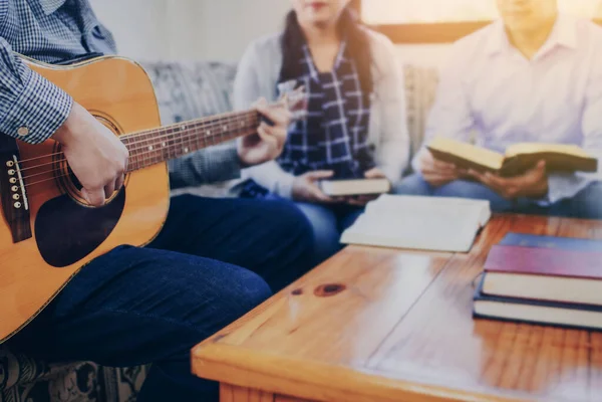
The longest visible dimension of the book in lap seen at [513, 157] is 0.34 m.
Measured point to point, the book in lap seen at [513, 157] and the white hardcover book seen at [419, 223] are 0.27 m apart.
